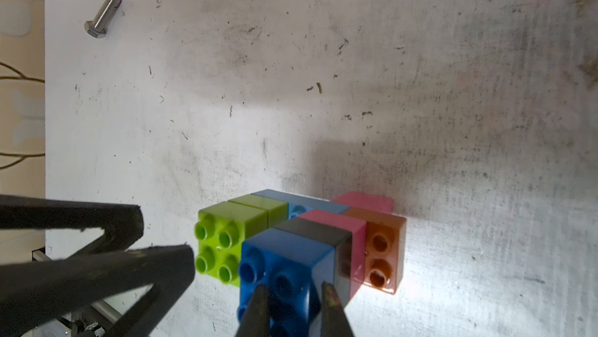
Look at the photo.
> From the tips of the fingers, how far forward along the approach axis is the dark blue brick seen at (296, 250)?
1.2 cm.
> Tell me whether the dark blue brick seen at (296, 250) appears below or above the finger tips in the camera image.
Above.
